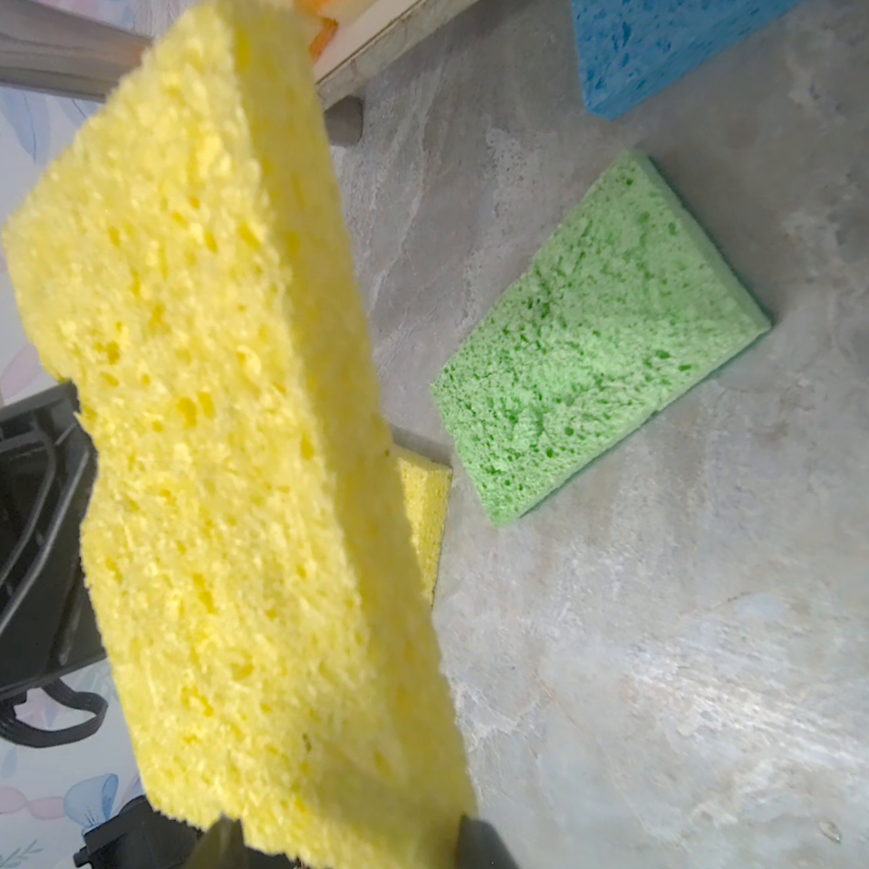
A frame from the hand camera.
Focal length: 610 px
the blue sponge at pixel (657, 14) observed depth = 18 centimetres
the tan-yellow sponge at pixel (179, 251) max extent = 12 centimetres
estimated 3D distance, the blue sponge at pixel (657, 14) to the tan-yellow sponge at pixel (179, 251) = 18 centimetres
